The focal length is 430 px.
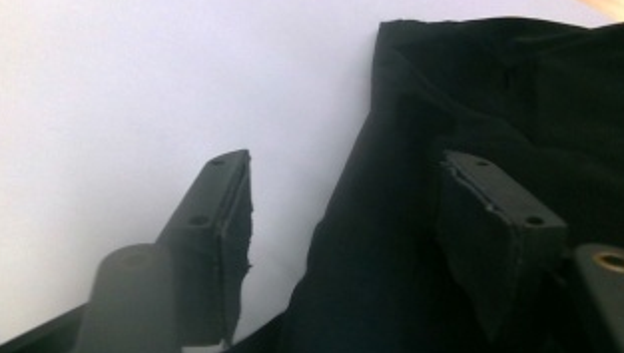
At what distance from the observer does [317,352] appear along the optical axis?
0.091 m

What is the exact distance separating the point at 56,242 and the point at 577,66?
199 mm

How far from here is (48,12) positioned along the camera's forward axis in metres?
0.156

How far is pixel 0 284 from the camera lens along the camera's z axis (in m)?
0.111

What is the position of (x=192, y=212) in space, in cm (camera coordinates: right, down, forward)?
(-2.1, 0.6, 7.5)

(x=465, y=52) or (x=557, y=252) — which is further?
(x=465, y=52)

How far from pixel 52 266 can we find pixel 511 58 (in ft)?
0.583

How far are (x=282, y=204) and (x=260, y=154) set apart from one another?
0.73 inches

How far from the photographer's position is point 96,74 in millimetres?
145

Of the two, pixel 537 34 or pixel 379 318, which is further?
pixel 537 34

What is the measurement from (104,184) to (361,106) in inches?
3.40

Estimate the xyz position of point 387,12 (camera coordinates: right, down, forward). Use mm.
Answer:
(32, -69, 179)

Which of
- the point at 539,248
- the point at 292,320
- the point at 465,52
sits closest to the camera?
the point at 539,248

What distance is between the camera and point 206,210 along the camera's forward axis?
75 millimetres

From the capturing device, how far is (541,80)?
17.3 cm

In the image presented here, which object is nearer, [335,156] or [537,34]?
[335,156]

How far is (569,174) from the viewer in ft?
0.474

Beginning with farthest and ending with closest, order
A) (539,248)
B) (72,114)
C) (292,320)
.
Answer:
(72,114) → (292,320) → (539,248)

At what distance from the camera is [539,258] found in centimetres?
7.1

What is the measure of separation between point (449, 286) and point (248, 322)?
4.5 centimetres

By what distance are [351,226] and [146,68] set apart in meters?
0.093

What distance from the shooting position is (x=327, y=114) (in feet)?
0.490

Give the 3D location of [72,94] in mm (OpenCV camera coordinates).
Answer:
(-79, -27, 140)
